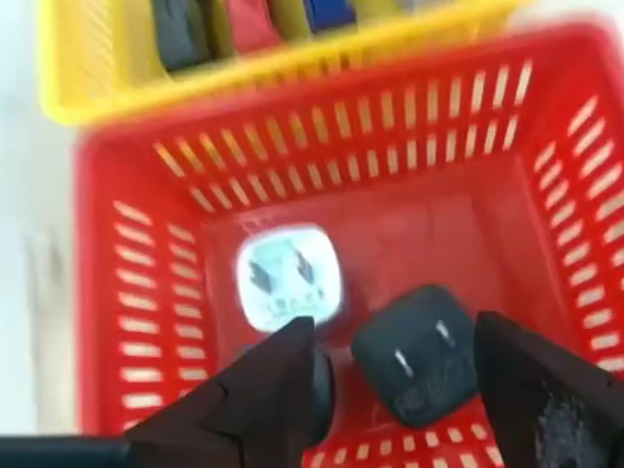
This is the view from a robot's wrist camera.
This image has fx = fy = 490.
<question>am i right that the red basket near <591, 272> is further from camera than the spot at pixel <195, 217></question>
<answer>No.</answer>
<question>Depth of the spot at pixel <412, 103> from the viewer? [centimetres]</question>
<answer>14.9</answer>
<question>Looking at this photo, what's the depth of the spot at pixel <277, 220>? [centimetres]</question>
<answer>18.6</answer>
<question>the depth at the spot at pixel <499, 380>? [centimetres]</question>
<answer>8.7</answer>
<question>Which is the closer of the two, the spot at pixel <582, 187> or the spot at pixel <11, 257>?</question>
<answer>spot at pixel <582, 187></answer>
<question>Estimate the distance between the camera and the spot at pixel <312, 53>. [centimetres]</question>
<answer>14.0</answer>
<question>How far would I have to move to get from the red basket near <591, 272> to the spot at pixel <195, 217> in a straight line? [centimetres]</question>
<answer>13.9</answer>
